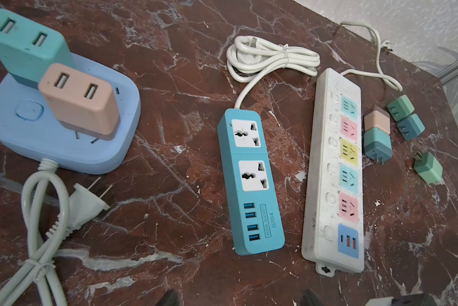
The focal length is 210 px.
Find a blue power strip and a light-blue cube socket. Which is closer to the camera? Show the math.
Blue power strip: at (255, 216), depth ≈ 22.5 cm
Light-blue cube socket: at (27, 44), depth ≈ 14.3 cm
Depths: 14.3 < 22.5
Answer: light-blue cube socket
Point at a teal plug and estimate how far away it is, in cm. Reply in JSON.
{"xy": [427, 167], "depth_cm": 40.8}
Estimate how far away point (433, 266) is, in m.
0.363
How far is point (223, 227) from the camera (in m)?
0.238
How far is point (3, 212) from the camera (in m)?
0.170
